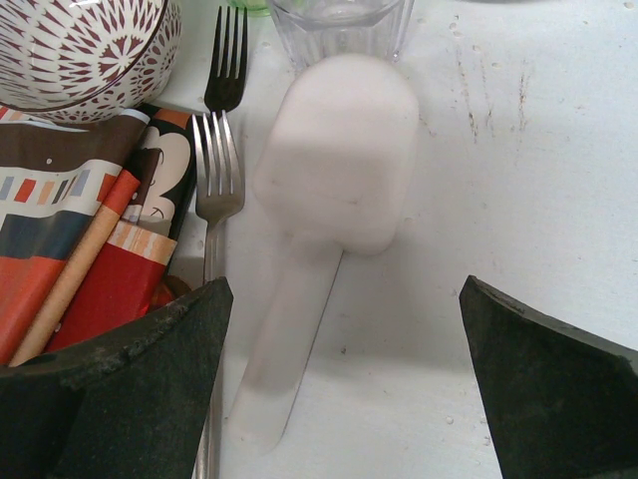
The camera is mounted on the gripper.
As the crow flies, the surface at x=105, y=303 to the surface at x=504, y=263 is 18.6 cm.
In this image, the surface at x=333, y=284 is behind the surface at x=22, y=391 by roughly 13.6 cm.
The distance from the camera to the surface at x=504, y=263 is 17.9 cm.
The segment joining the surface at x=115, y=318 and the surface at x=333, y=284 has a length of 10.1 cm.
